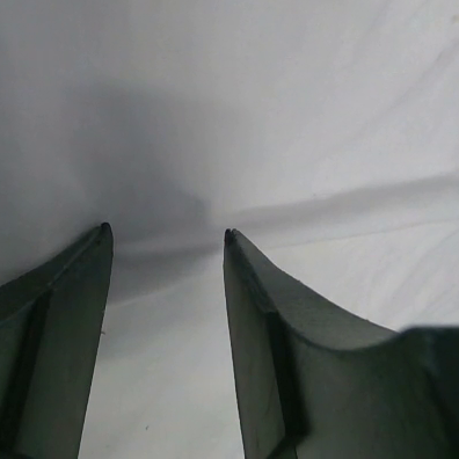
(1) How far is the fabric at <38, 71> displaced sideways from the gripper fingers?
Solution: 3 centimetres to the left
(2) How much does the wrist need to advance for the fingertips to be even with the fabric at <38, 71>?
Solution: 2 centimetres
